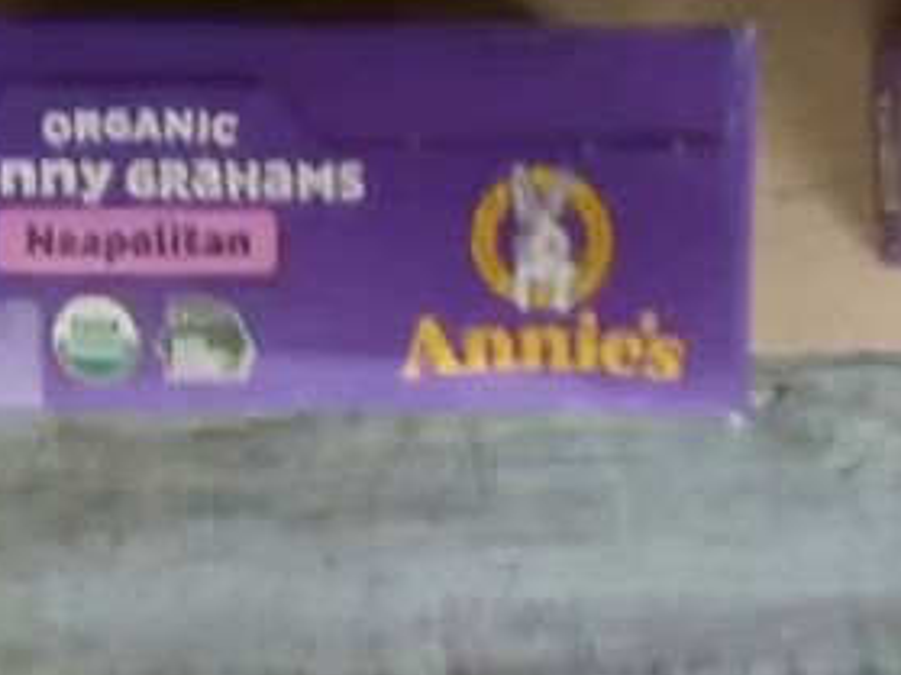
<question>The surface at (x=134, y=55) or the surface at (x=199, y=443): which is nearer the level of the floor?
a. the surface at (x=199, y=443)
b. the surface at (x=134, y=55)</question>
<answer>a</answer>
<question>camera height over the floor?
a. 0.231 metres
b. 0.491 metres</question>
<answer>b</answer>
